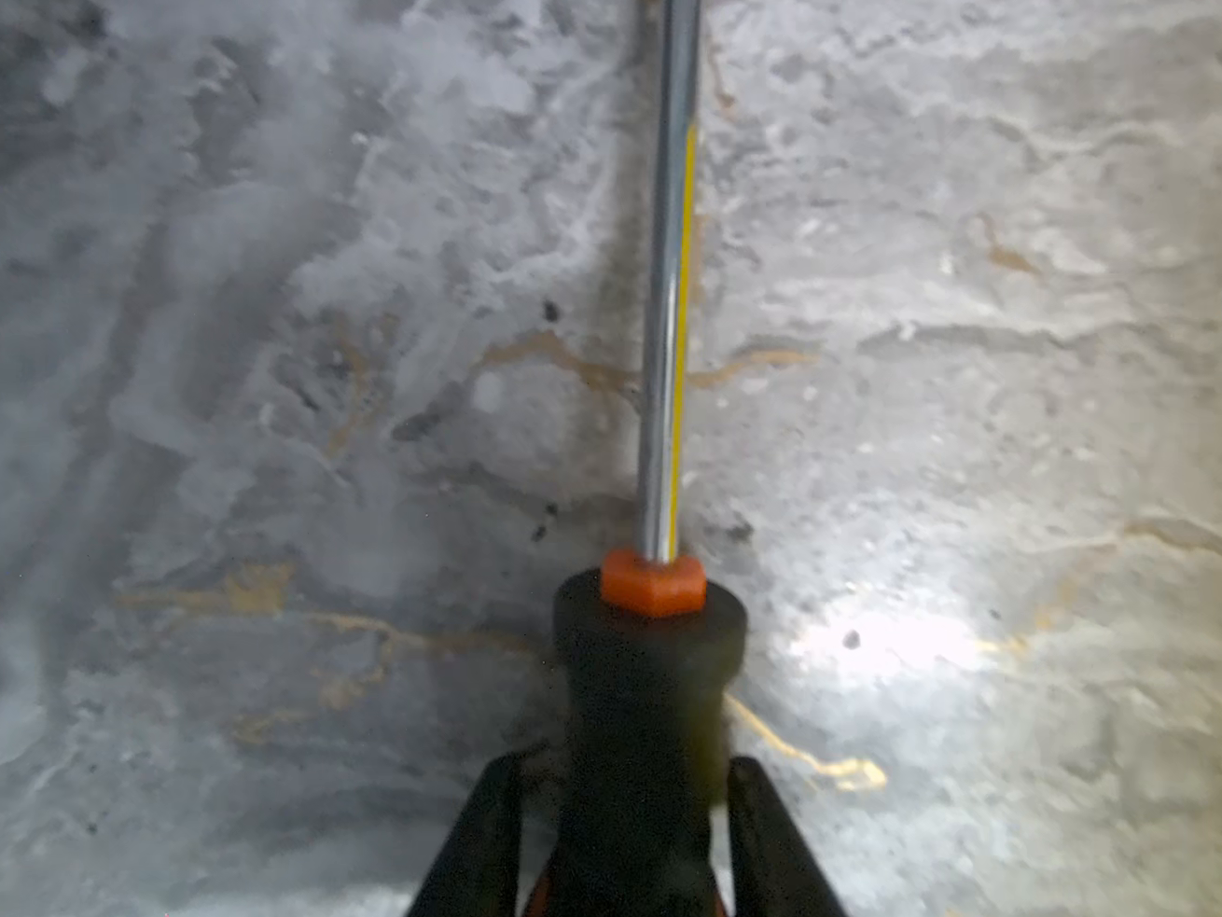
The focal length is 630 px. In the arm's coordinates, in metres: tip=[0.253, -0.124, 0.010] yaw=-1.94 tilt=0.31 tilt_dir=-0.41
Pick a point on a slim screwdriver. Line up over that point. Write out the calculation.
Slim screwdriver: pixel (648, 670)
Spot straight below the gripper: (630, 812)
Error right in the image ≈ 0.002 m
Error up in the image ≈ 0.029 m
Image right, in the arm's axes = (cos(yaw), sin(yaw)) = (cos(-1.94), sin(-1.94)) = (-0.361, -0.933)
Image up, in the arm's axes = (-sin(yaw), cos(yaw)) = (0.933, -0.361)
Move = error right × image right + error up × image up = 0.002 × (-0.361, -0.933) + 0.029 × (0.933, -0.361) = (0.026, -0.012) m
Goal = tip + move = (0.253, -0.124) + (0.026, -0.012) = (0.279, -0.136) m
Distance to move = √(0.026² + (-0.012)²) = 0.029 m
Already lined up (within 0.02 m)? 0.029 ≥ 0.02, so no
